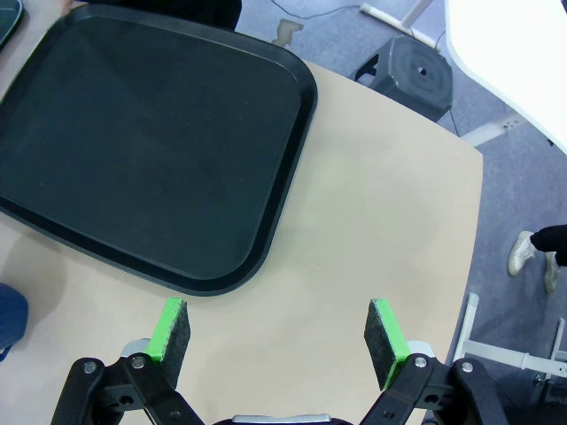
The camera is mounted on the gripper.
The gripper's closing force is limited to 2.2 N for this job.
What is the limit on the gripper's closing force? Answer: 2.2 N
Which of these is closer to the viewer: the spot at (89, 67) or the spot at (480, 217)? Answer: spot at (89, 67)
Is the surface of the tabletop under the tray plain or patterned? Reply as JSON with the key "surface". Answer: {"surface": "plain"}
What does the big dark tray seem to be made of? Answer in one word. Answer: Plastic
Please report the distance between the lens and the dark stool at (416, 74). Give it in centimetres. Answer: 92.0
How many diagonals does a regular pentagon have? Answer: A regular pentagon has five diagonals.
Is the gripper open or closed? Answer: It is open
